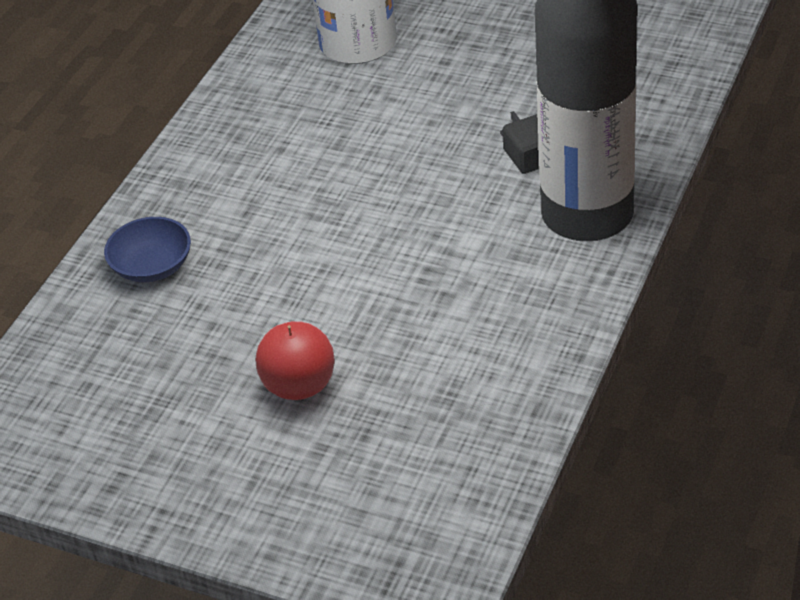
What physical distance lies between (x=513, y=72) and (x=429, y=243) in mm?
269

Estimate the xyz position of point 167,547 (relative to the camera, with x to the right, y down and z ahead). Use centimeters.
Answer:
(-18.8, 20.0, 140.2)

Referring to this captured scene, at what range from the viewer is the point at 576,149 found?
1540 mm

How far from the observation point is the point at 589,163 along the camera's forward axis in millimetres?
1549

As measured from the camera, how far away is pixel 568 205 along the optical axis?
159.1 centimetres

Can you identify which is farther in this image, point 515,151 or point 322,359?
point 515,151

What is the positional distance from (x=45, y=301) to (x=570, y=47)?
1.780ft

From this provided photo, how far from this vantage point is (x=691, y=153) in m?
1.693

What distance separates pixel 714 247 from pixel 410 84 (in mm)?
855

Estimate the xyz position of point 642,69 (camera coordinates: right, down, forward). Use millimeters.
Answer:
(250, -238, 1793)

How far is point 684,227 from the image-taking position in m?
2.555

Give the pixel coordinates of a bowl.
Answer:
(148, 249)

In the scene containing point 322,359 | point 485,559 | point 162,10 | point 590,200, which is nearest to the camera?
point 485,559

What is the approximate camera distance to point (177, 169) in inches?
68.44

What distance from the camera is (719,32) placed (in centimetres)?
182.7

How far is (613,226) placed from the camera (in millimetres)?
1610

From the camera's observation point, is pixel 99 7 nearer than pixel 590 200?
No

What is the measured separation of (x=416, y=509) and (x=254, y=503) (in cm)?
13.4
